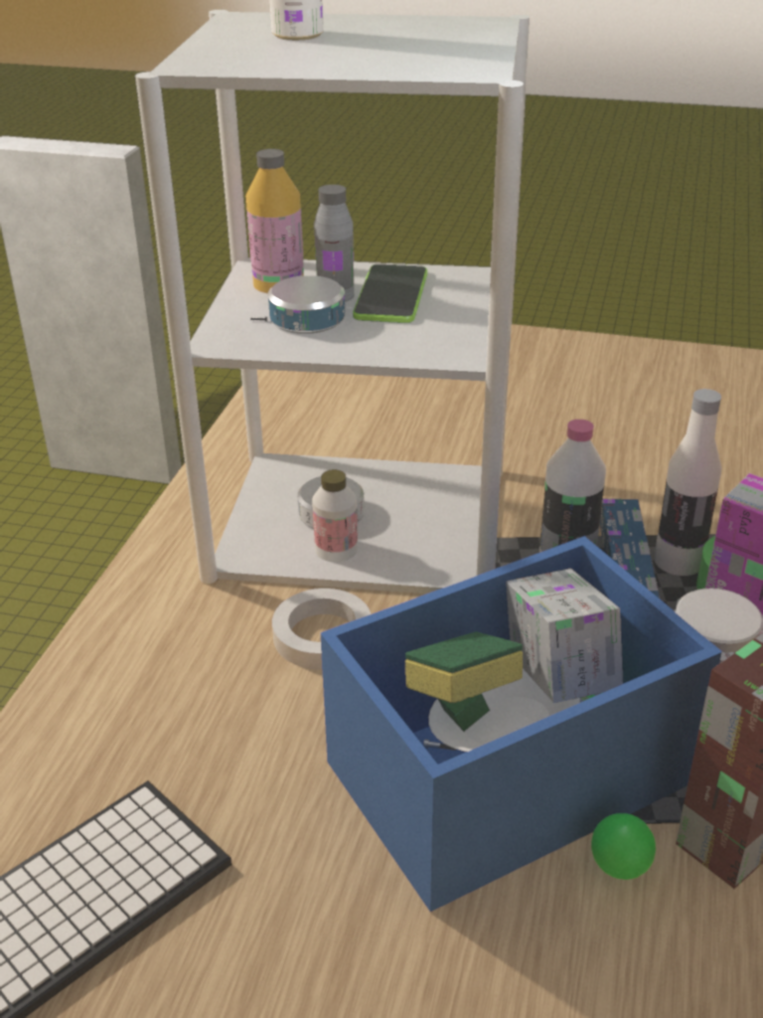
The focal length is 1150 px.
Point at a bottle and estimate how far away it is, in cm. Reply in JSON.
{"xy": [573, 489], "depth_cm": 132.2}
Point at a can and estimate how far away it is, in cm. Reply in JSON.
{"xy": [306, 304], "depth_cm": 124.1}
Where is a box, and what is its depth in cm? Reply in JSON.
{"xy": [565, 634], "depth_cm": 102.4}
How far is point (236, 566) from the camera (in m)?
1.391
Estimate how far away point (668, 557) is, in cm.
137.9
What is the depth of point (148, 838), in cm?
105.0
